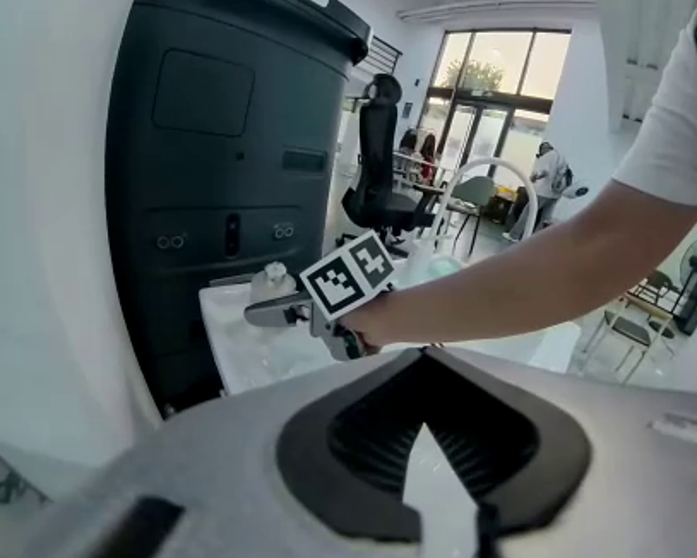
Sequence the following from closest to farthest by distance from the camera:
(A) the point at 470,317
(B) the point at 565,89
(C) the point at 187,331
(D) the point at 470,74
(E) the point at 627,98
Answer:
(A) the point at 470,317 < (C) the point at 187,331 < (E) the point at 627,98 < (B) the point at 565,89 < (D) the point at 470,74

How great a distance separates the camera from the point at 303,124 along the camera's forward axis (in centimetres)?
49.0

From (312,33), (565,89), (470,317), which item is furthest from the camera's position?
(565,89)

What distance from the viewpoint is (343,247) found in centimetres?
27.9

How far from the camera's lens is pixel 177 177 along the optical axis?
1.320 ft

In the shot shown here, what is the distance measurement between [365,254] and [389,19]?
23.857 ft

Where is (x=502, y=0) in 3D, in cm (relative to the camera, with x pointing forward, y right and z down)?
(248.6, 259.2, -512.9)

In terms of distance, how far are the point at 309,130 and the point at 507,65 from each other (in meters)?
5.91

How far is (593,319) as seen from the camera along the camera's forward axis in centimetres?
213.3

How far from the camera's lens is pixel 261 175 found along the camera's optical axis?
1.617 ft

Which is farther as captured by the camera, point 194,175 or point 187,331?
point 187,331

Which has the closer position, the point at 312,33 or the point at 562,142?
the point at 312,33

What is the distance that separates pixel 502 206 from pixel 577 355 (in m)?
3.27

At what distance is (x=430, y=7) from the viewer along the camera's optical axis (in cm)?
367.6

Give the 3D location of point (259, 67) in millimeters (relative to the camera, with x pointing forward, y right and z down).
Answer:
(370, -180, -362)

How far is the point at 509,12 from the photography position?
2712 millimetres

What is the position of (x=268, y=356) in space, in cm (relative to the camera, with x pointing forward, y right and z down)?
(36.2, -11.1, 10.7)

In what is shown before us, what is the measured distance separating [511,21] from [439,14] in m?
1.76

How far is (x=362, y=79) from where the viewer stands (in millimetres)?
5018

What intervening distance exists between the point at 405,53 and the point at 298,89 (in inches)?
282.34

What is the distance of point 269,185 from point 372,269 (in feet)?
1.14

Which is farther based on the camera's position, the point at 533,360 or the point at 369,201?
the point at 369,201

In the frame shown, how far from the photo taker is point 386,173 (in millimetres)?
1289
